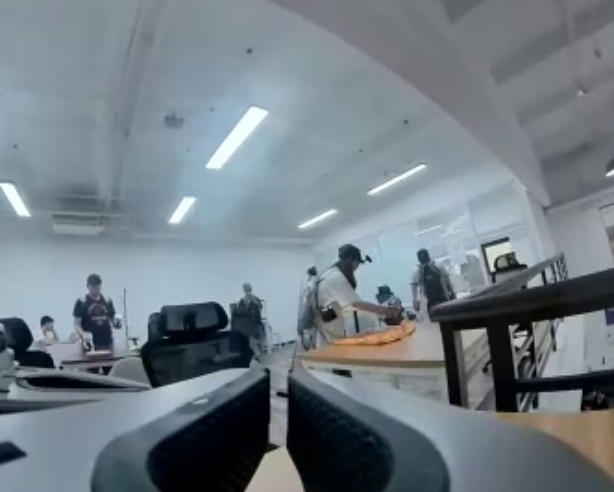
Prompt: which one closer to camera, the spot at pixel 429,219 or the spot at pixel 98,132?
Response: The spot at pixel 98,132

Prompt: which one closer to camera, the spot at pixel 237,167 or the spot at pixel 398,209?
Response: The spot at pixel 237,167

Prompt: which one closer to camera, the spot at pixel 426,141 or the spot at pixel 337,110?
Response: The spot at pixel 337,110

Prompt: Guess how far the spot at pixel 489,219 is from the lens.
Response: Around 5.3 meters

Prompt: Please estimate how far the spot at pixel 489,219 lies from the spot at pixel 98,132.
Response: Around 7.0 meters

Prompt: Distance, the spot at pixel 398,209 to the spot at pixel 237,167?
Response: Around 3.7 meters

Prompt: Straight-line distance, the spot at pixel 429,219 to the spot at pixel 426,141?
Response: Around 1.6 meters

